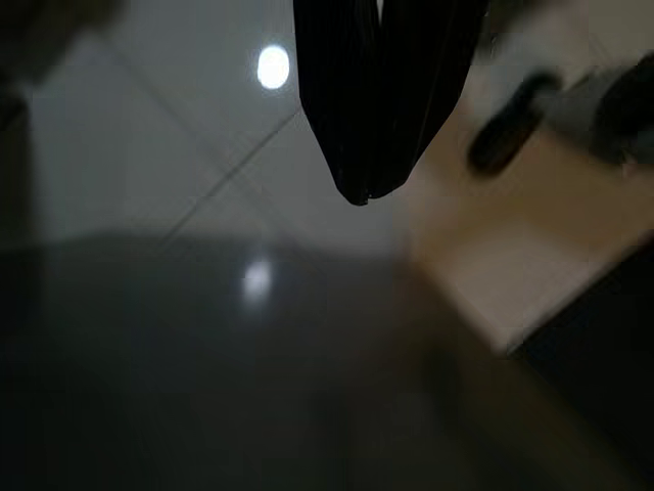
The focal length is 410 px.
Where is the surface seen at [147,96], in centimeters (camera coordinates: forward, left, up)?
(66.4, 29.7, 25.7)

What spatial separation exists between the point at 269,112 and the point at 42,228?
0.545 metres

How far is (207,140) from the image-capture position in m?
0.669

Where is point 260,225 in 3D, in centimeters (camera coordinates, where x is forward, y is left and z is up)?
(69.3, 11.5, 4.6)

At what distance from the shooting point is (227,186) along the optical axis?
26.85 inches

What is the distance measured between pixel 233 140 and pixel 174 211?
0.161 metres

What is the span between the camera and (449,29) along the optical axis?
66 mm

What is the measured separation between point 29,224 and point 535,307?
3.304ft

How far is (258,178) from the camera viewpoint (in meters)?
0.680

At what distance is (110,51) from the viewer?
0.656m

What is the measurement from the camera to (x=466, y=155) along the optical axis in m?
0.656

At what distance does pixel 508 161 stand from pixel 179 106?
0.543 metres

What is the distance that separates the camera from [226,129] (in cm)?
66.4

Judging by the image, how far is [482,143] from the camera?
2.109 ft

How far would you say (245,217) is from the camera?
69.1cm

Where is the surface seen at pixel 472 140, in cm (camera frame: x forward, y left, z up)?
(64.9, -23.4, 18.0)
